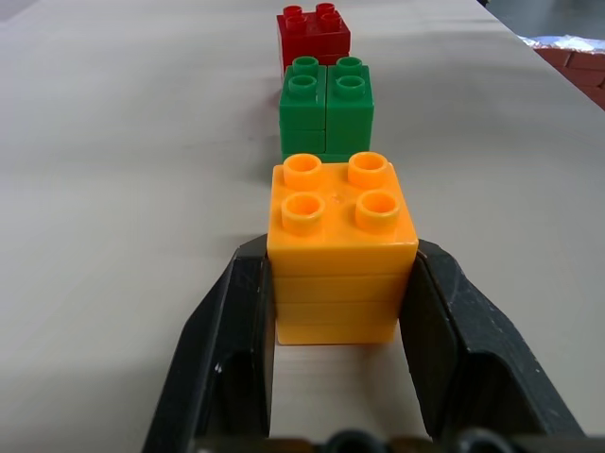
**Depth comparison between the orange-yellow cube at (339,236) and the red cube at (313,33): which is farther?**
That's the red cube.

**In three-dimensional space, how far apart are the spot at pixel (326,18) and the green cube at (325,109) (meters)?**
Close to 0.077 meters.

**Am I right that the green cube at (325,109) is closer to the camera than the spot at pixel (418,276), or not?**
Nope

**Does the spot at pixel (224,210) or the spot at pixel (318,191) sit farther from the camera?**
The spot at pixel (224,210) is the farther one.

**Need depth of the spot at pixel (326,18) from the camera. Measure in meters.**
Looks like 0.162 meters.

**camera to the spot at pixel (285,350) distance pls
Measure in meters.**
The camera is 0.092 meters from the spot at pixel (285,350).

